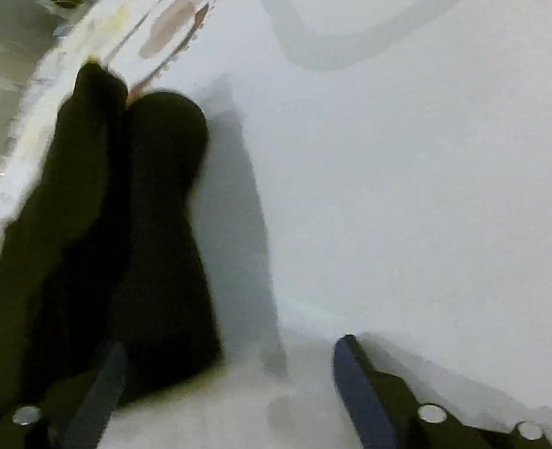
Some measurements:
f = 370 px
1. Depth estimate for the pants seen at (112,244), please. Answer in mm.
144mm
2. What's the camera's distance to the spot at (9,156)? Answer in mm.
1006mm
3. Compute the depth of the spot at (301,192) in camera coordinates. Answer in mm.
154mm
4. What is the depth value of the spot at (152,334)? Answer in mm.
132mm
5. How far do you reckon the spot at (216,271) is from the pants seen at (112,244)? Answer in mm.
50mm
